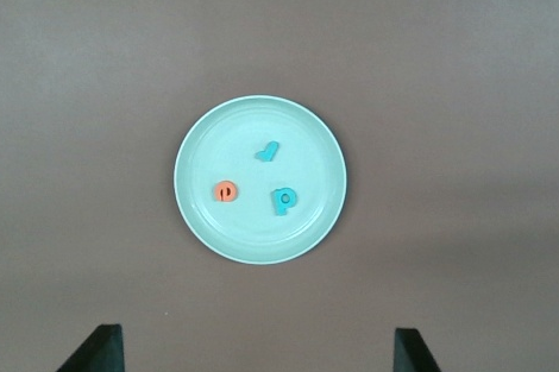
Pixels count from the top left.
forward distance from the fingertips along the gripper's axis to the blue plate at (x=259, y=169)	0.39 m.
the blue plate left or right of hand	Left.
